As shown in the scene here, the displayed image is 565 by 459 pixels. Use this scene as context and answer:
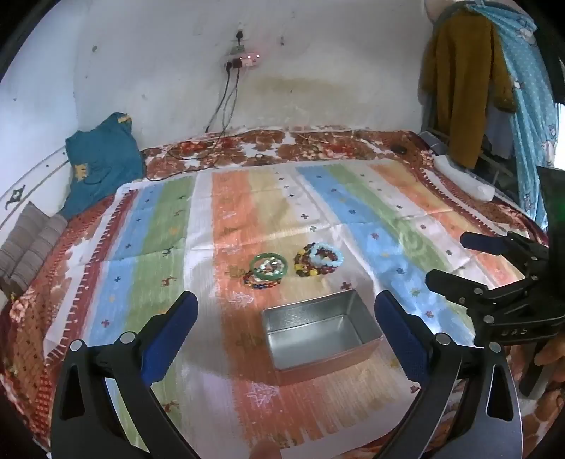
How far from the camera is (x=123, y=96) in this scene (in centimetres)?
70.8

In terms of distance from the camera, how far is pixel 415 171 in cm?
86.4

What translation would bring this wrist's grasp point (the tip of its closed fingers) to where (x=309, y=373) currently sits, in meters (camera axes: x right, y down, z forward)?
(0.029, 0.138, 0.097)

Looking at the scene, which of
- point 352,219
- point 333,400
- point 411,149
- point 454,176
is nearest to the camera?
point 333,400

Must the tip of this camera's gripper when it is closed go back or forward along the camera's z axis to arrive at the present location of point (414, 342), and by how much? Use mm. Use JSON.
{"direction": "back", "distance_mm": 65}

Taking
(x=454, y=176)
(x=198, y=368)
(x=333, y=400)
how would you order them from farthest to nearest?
(x=454, y=176), (x=198, y=368), (x=333, y=400)

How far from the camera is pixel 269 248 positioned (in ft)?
1.530

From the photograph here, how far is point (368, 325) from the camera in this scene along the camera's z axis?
0.269m

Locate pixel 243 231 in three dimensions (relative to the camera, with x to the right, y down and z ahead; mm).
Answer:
(-101, -5, 508)

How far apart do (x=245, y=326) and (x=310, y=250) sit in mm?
208

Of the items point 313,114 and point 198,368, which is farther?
point 313,114

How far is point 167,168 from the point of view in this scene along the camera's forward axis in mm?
790

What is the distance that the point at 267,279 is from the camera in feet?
1.307

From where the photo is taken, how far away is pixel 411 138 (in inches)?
40.95

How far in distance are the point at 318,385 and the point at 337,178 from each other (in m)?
0.674

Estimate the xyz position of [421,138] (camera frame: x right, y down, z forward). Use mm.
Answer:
(833, -578, 1055)

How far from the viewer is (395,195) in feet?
2.255

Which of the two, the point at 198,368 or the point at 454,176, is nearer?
the point at 198,368

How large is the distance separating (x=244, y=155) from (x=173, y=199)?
397 millimetres

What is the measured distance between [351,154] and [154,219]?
87.2 centimetres

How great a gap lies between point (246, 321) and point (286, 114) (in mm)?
1026

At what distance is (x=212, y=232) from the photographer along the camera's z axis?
49.6 centimetres

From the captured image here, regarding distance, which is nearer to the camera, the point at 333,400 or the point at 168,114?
the point at 333,400

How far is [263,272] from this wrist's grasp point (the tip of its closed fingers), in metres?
0.291

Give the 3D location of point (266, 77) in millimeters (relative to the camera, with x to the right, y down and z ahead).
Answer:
(-97, -761, 862)

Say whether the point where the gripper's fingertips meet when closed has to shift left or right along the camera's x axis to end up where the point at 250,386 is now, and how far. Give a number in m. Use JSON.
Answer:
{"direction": "left", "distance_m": 0.048}

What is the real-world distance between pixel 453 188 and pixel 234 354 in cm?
107.5
